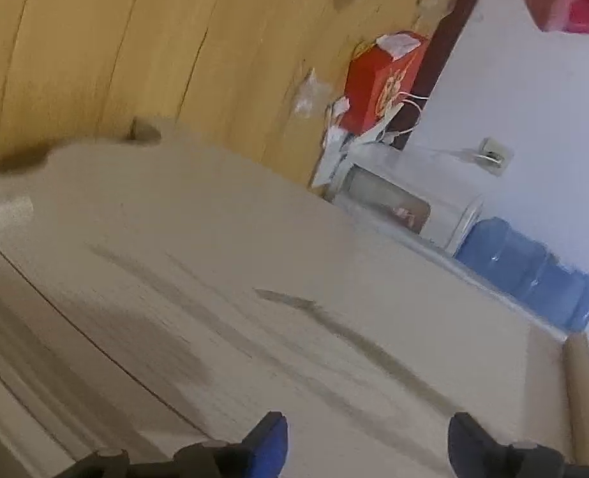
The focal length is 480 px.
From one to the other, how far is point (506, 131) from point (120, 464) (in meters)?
1.361

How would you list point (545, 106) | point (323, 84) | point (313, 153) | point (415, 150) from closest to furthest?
point (323, 84)
point (313, 153)
point (545, 106)
point (415, 150)

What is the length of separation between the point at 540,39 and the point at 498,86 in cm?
19.6

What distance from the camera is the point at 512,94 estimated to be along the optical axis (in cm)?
121.1

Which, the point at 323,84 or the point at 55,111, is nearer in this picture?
the point at 55,111

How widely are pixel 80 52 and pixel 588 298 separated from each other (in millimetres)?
1203

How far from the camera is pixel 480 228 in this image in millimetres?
1153

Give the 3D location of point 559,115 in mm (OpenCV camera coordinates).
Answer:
(720, -377, 1158)

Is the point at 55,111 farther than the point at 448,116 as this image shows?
No

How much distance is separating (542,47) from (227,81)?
0.974m

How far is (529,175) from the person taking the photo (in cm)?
122.7

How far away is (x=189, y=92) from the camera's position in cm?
60.1

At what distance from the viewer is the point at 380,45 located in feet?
3.190

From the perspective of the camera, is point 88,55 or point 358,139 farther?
point 358,139

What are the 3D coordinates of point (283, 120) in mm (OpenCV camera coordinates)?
(-24, -218, 853)

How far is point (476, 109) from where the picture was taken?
4.161 ft

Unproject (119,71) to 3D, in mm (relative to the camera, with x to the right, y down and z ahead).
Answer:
(-194, -188, 475)

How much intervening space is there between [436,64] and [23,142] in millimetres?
1182

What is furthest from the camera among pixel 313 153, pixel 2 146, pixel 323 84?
pixel 313 153

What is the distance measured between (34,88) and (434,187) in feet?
3.267

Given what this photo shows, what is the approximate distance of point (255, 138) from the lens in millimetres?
805

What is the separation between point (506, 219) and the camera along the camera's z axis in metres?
1.279

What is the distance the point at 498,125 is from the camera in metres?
1.246
